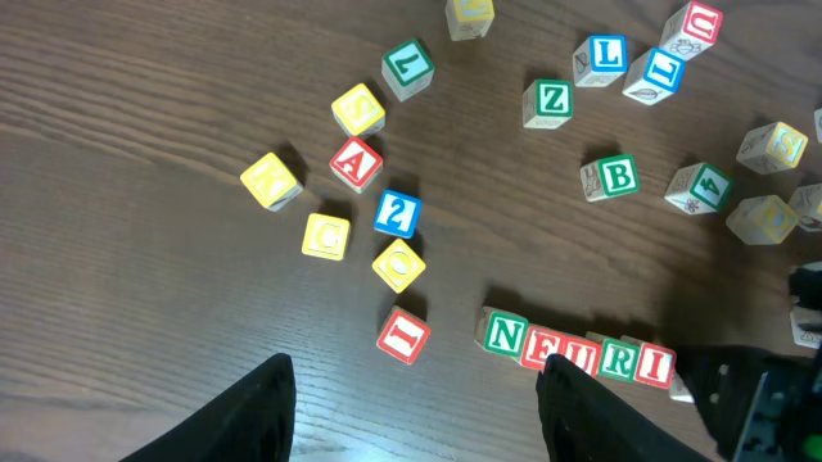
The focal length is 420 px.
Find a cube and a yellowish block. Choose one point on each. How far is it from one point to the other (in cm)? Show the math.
Cube: pixel (658, 69), depth ≈ 33.3 cm
Yellowish block: pixel (357, 111), depth ≈ 31.0 cm
Difference in the image plane ≈ 24.2 cm
Depth difference = 33.3 - 31.0 = 2.3 cm
Distance = √(difference in the image plane² + depth difference²) = √(24.2² + 2.3²) = 24.3 cm
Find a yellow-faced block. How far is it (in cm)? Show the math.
Location: (398, 265)
Edge pixels: (384, 280), (412, 251)
Size in the image = √((412 - 384)² + (280 - 251)²) = 40 px
True size ≈ 2.9 cm
Depth = focal length × true size / size in the image = 420 × 2.9 / 40 = 30.4 cm
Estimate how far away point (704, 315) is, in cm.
35.7
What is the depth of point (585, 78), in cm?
34.3
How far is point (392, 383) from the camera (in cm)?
33.1
